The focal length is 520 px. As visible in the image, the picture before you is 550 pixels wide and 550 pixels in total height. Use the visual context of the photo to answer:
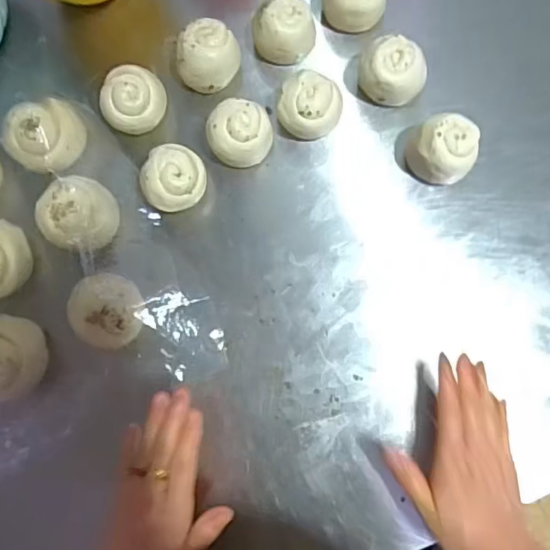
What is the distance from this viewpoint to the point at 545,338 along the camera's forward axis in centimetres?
48.6

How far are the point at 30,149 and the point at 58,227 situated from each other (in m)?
0.084

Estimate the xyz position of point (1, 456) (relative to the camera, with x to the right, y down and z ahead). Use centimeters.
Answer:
(-25.3, 16.8, 48.3)

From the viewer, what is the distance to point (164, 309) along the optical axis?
0.465 meters

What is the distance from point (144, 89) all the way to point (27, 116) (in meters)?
0.115

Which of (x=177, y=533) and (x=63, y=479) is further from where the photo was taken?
(x=63, y=479)

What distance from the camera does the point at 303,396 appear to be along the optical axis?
484 mm

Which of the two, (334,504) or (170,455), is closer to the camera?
(170,455)

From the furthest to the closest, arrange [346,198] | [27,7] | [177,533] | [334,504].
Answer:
1. [27,7]
2. [346,198]
3. [334,504]
4. [177,533]

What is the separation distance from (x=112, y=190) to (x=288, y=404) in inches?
10.62

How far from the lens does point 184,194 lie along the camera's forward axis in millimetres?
488

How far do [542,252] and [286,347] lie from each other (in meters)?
0.261

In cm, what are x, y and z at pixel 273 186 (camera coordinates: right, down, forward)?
(-0.2, -9.0, 52.8)

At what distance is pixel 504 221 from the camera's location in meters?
0.503

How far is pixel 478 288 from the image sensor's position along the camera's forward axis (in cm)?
50.3

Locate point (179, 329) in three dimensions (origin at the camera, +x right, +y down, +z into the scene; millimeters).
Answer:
(-86, 49, 468)

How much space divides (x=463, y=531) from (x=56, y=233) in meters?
0.429

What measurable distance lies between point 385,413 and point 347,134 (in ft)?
0.903

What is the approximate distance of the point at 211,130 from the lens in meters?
0.489

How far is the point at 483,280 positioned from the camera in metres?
0.504

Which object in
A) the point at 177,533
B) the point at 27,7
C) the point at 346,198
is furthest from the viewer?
the point at 27,7

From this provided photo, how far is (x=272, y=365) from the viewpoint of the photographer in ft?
1.610
